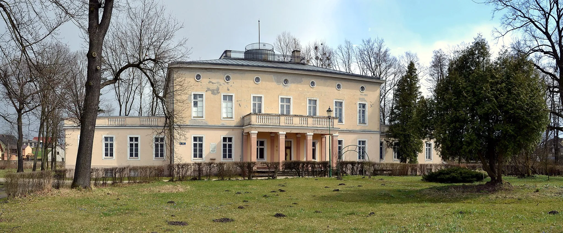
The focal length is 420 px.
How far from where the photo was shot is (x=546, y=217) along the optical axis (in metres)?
8.87

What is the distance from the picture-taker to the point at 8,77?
9477mm

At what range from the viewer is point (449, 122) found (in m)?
14.1

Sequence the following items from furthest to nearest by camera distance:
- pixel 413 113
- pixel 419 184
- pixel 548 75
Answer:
1. pixel 413 113
2. pixel 548 75
3. pixel 419 184

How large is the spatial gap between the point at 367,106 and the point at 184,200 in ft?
76.6

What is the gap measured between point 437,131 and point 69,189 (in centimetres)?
1318

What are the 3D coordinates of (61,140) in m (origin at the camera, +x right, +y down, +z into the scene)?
(-20.17, 2.23, 38.91)

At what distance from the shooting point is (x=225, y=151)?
3017 centimetres

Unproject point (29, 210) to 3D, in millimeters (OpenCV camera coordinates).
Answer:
(-6440, 2387, 10812)

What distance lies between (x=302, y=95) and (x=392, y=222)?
23.7 m

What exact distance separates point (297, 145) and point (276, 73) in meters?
5.66

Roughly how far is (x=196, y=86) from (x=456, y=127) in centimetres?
1963

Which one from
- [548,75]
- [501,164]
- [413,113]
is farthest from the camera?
[413,113]

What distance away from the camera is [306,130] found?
29.6 metres

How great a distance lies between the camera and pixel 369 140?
34.3 meters

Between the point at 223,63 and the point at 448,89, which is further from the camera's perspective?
the point at 223,63

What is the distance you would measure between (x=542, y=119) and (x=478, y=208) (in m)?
4.76

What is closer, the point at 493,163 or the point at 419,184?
the point at 493,163

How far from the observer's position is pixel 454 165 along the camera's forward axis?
2980cm

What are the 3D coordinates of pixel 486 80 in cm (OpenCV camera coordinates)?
(665, -115, 1371)

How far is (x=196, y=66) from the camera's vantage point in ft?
95.7

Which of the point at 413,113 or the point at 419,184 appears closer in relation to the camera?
the point at 419,184

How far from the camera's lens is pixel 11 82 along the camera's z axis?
485 inches
